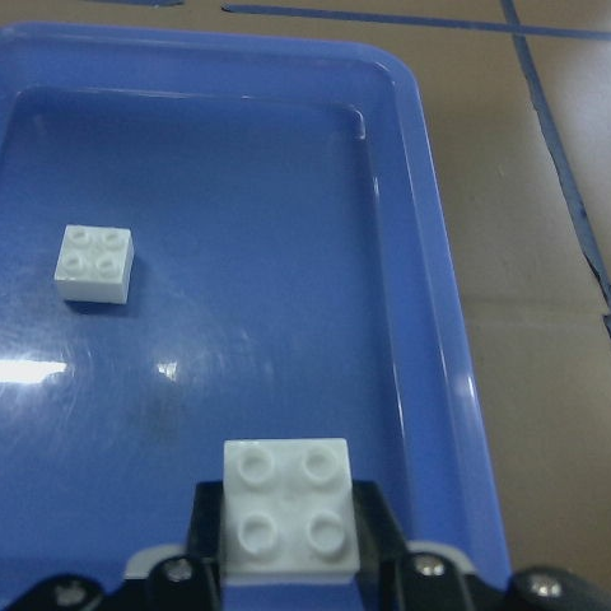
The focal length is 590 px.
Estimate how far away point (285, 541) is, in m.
0.138
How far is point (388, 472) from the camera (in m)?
0.258
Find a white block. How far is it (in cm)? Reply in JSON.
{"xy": [289, 527], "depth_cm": 13.9}
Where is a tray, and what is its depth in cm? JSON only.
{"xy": [29, 435], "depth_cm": 25.6}
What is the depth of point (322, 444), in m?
0.151
